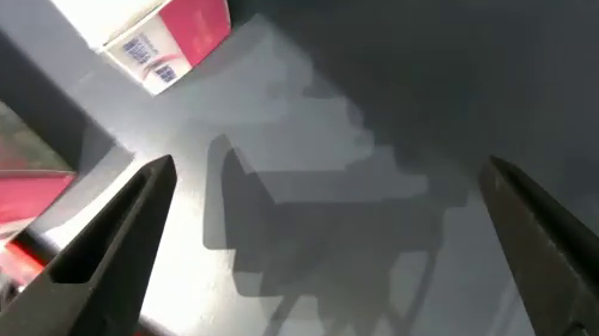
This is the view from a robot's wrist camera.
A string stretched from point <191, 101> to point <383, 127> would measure 3 in.
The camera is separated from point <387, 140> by 7 in.
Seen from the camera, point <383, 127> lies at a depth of 7 in.
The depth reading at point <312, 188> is 7 in.
